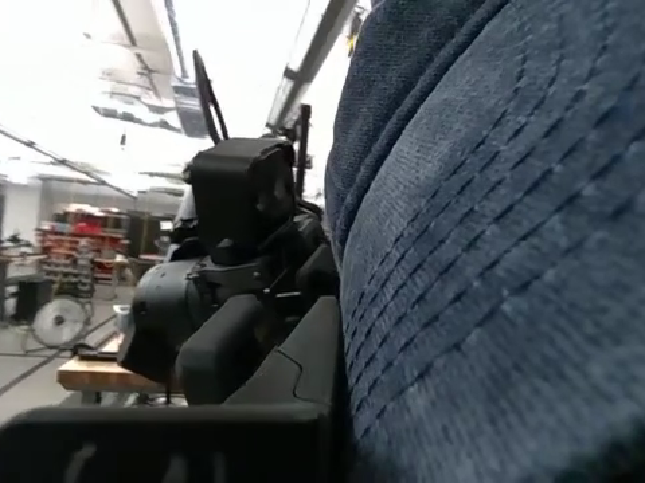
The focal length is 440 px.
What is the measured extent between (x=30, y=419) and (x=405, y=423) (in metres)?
0.05

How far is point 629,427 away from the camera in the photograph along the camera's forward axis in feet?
0.12

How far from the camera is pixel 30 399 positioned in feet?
10.64

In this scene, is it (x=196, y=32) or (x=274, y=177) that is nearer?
(x=274, y=177)

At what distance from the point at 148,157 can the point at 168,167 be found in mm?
262

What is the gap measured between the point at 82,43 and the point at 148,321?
4.54m

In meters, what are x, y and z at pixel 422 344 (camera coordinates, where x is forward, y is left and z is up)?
(0.062, -0.014, -0.015)

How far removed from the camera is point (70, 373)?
143.6 cm

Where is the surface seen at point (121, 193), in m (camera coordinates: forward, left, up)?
(5.372, 2.509, 0.596)

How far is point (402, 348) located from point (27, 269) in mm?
6146

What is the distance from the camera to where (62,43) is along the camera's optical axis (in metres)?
3.84

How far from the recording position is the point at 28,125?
16.699 ft

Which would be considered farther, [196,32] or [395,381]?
[196,32]

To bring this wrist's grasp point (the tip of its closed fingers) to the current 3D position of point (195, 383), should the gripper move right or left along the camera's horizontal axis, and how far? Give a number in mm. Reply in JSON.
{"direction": "left", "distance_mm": 50}

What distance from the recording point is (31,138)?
5.10m

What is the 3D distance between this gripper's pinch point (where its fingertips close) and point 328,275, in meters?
0.08

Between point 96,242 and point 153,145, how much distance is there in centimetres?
137.9

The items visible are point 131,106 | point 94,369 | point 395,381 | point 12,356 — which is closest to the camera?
point 395,381

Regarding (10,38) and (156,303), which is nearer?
(156,303)

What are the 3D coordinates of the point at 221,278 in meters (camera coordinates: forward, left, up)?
(0.224, 0.052, -0.019)

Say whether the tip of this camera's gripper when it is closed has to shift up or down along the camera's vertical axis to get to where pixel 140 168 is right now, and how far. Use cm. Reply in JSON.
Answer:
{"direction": "up", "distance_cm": 92.2}

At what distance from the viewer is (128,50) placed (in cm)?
399.2

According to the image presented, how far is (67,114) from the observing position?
502.4 centimetres

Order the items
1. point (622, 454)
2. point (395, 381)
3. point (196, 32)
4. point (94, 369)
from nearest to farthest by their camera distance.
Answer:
point (622, 454) → point (395, 381) → point (94, 369) → point (196, 32)

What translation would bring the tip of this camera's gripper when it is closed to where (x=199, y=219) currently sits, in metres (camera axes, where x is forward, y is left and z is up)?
(0.110, 0.070, 0.031)

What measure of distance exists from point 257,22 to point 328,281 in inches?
130.81

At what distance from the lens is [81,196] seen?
207.01 inches
